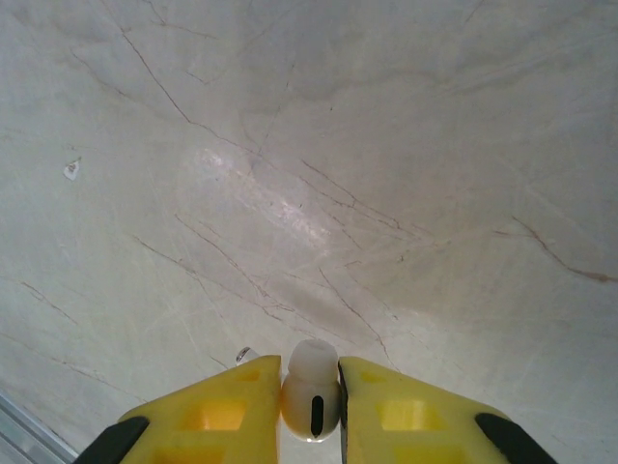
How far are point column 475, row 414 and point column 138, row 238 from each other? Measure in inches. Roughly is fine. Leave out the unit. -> 5
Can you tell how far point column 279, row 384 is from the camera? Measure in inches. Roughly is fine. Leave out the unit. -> 3
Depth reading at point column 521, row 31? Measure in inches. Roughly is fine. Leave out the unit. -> 3
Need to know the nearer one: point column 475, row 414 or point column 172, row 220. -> point column 475, row 414
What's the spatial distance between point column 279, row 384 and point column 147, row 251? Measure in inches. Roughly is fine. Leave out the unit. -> 3
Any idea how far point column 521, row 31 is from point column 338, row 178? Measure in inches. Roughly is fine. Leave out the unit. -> 2
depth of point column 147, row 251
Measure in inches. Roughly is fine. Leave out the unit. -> 5
